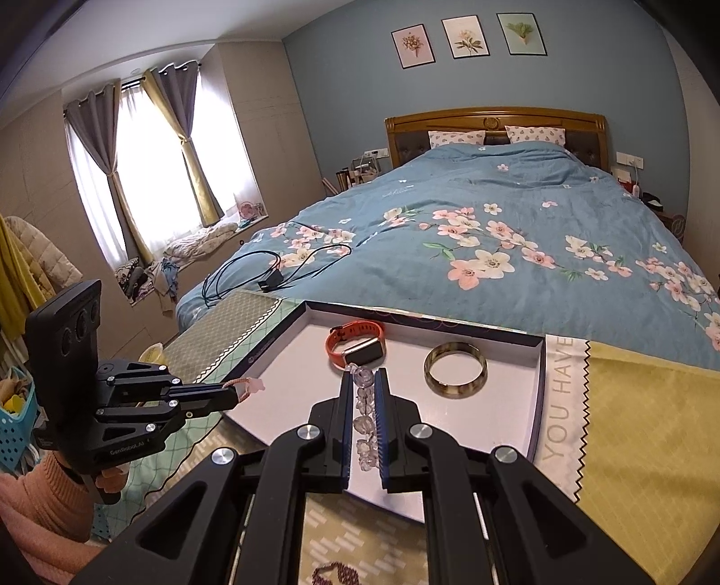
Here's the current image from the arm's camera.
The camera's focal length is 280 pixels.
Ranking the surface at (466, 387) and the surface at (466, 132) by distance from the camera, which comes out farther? Looks like the surface at (466, 132).
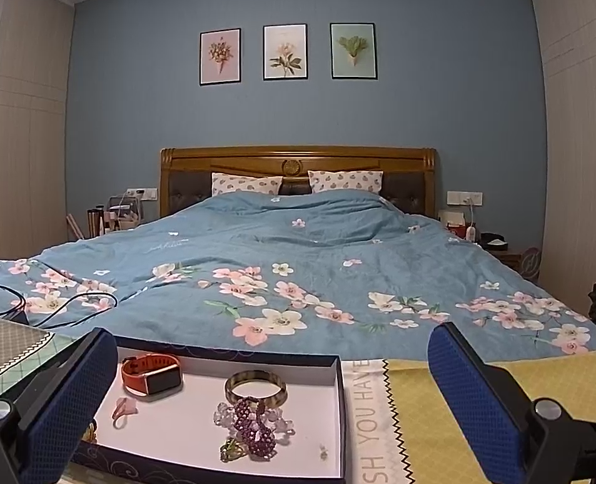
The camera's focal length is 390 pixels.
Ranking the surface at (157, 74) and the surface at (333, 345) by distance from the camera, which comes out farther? Looks like the surface at (157, 74).
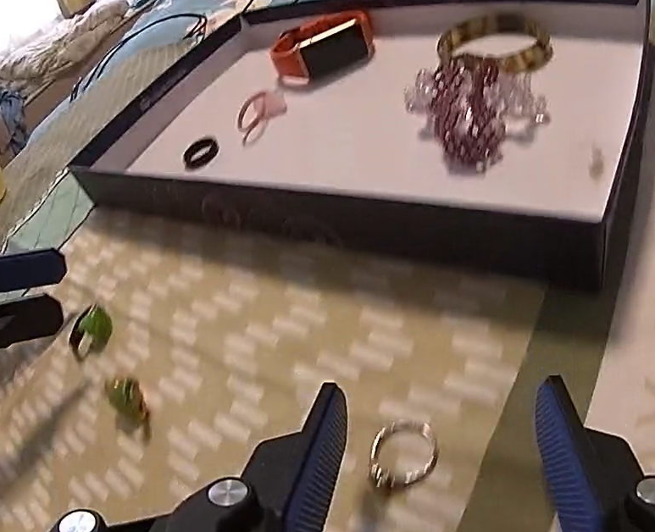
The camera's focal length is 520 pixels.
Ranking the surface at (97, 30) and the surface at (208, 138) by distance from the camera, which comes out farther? Looks like the surface at (97, 30).
